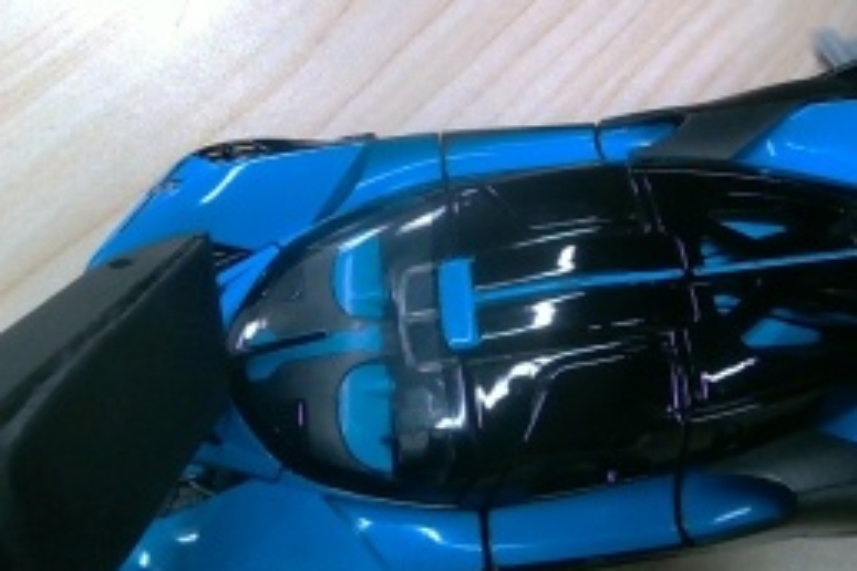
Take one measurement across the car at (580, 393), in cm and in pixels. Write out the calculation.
Real span ~ 6.0 cm
Endpoints: (542, 129), (604, 559)
Span in the image = sqrt((604 - 542)**2 + (559 - 129)**2) = 434 px
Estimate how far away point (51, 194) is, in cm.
13.1
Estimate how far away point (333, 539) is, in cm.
8.5
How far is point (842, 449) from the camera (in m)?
0.088
